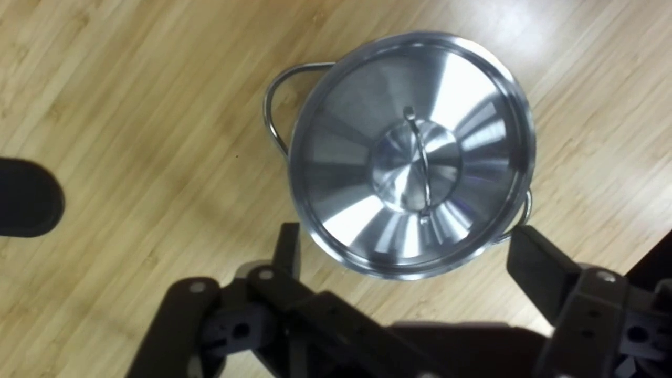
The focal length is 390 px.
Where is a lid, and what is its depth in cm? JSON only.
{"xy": [411, 151], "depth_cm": 17.9}
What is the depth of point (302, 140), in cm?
17.6
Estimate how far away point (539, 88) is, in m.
0.237
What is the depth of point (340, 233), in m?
0.191
